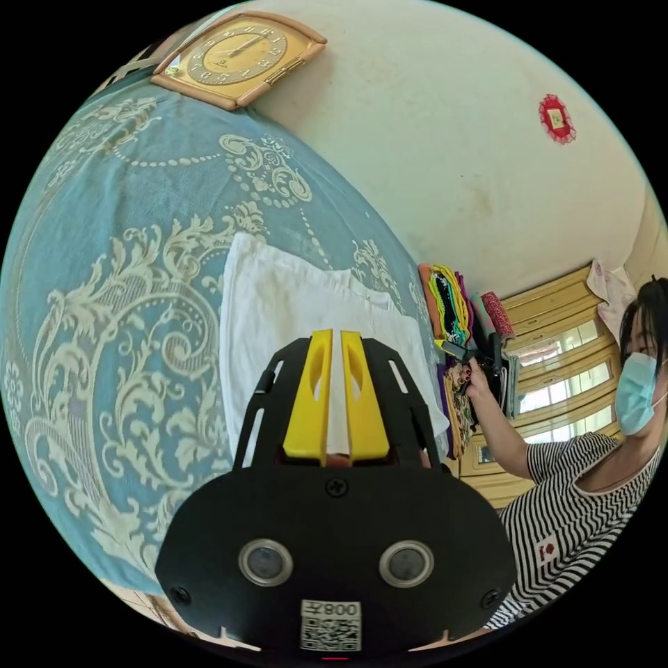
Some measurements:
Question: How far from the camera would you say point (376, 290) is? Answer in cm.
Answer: 58.0cm

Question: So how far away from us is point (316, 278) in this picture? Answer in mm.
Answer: 345mm

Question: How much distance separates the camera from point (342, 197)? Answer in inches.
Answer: 23.5in

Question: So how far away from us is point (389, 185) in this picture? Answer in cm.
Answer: 74.6cm

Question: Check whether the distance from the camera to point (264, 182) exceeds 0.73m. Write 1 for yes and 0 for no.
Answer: 0

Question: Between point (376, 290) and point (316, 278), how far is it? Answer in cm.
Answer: 28.8cm

